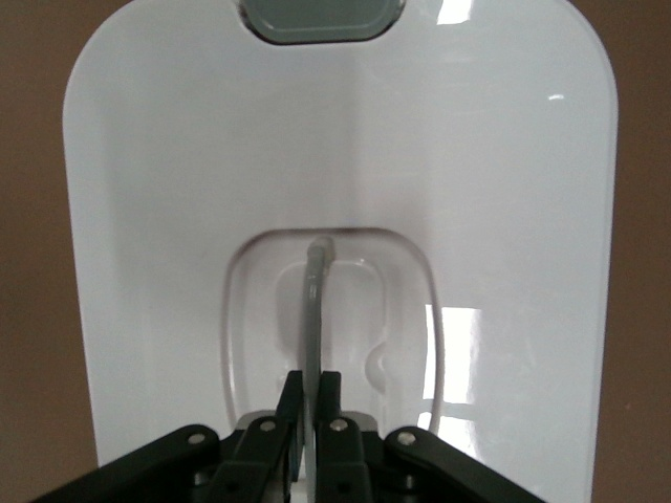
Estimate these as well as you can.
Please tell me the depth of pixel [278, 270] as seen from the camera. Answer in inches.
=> 8.0
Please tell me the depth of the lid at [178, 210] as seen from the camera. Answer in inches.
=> 7.8
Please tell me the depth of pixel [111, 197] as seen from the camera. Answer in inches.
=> 8.9
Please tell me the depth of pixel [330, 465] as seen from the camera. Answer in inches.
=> 3.7
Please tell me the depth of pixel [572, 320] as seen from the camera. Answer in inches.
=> 8.7
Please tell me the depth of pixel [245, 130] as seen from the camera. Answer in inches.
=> 8.6
